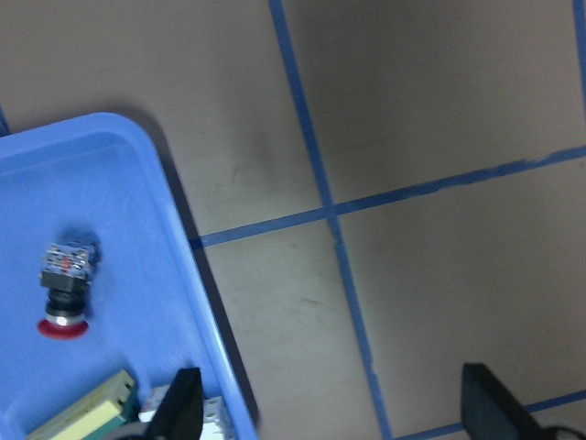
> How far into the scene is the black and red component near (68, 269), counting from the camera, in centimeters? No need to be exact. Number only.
34
